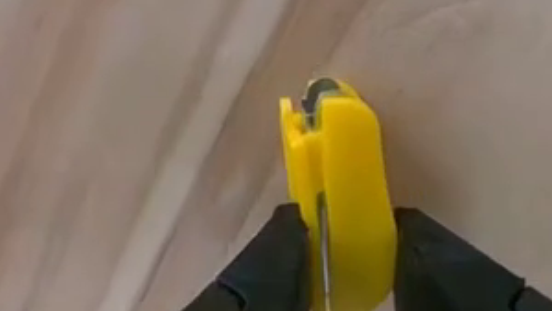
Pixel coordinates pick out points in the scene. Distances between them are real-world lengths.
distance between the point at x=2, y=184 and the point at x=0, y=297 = 2.5 cm
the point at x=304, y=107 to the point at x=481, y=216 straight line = 4.4 cm
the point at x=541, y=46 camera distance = 11.4 cm
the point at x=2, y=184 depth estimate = 11.9 cm
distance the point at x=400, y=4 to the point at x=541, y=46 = 2.9 cm
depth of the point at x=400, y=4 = 11.2 cm
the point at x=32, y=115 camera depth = 11.6 cm
